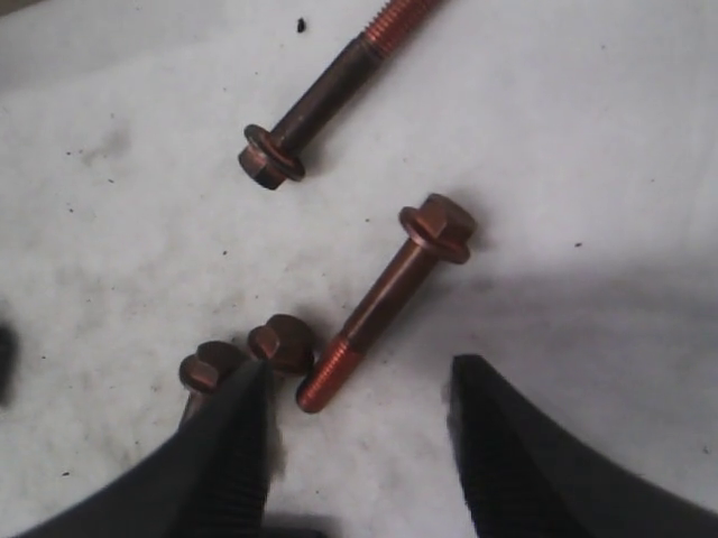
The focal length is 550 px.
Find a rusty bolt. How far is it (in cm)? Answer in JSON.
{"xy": [285, 341], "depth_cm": 15.2}
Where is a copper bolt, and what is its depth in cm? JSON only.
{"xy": [440, 229], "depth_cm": 13.0}
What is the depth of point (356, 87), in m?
0.146
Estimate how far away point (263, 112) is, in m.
0.163
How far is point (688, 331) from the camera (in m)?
0.125
